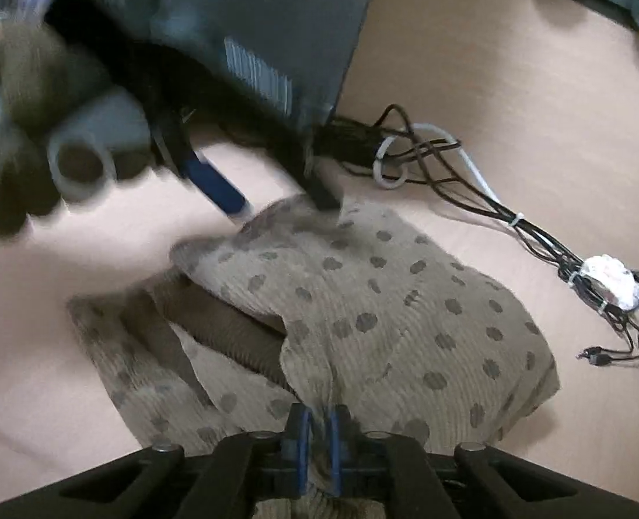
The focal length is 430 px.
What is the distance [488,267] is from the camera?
402 mm

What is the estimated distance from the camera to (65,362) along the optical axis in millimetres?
210

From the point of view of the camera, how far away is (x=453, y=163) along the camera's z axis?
1.605 ft

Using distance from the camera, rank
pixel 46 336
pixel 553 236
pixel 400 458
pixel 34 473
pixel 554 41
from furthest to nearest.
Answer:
pixel 553 236 > pixel 554 41 > pixel 46 336 > pixel 34 473 > pixel 400 458

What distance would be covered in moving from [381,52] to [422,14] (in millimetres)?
75

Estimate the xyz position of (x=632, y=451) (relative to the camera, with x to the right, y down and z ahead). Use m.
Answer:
(0.236, 0.134, 0.238)

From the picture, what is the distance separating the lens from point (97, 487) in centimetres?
6.4

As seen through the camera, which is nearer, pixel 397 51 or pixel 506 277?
pixel 506 277

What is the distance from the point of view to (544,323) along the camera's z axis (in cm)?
34.7

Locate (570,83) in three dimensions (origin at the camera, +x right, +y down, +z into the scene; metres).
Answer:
(0.280, -0.209, 0.406)

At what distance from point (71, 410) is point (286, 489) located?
6.38 inches

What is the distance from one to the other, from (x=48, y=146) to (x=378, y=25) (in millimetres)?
467

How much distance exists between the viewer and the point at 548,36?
397 millimetres

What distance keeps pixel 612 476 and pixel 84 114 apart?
364 millimetres

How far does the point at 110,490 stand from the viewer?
0.065 meters

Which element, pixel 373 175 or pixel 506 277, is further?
pixel 373 175

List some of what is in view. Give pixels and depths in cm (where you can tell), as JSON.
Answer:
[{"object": "polka-dot garment", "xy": [370, 315]}, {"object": "desk", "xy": [20, 385], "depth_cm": 18.9}, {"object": "barcode label", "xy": [256, 71], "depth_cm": 16.2}]

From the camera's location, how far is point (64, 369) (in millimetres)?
206
